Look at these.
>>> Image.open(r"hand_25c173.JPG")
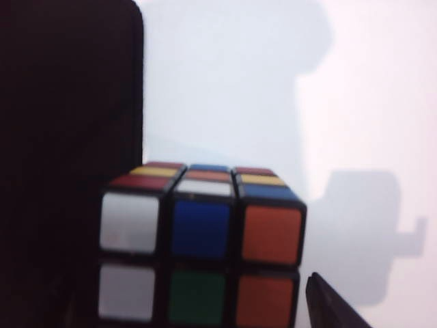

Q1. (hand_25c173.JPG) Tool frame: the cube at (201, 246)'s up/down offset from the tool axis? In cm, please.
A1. 1.8 centimetres up.

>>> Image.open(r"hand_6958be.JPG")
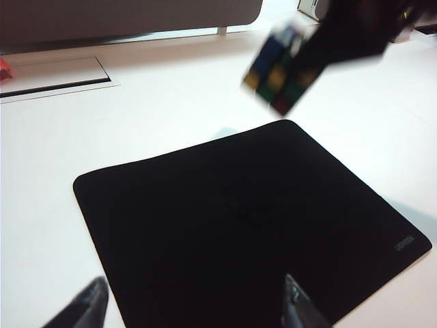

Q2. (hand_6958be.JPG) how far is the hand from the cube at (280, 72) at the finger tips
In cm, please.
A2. I estimate 24.0 centimetres.

